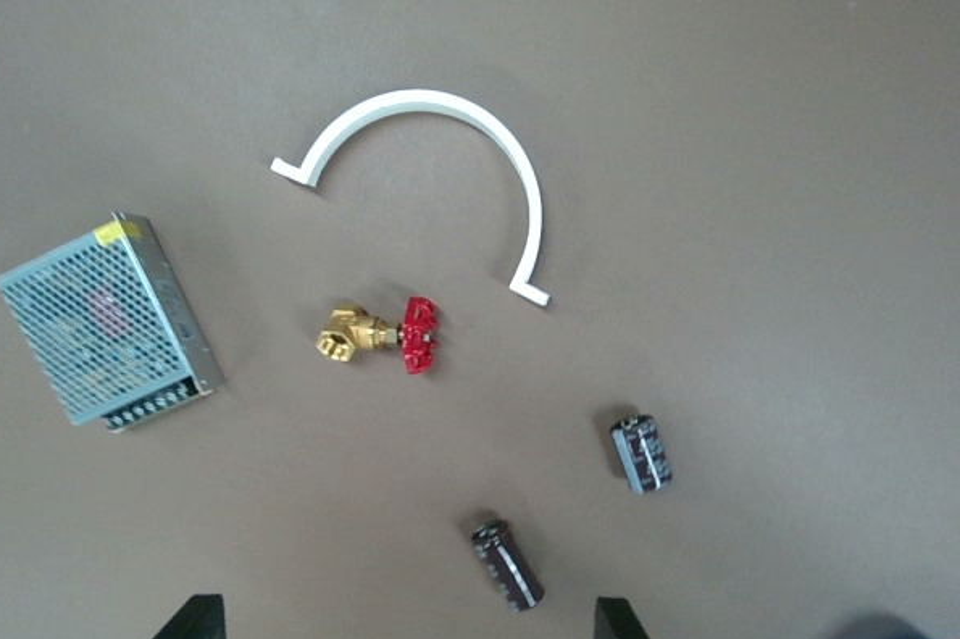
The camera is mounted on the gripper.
- Between the white half-round clamp and the electrolytic capacitor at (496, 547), which object is the farther one from the gripper's fingertips?
- The white half-round clamp.
- Toward which side edge of the image should the valve be moved to line up with the gripper?
- Right.
- Judging by the image, which way, down or up, should the valve go to reach the white half-round clamp?
- Up.
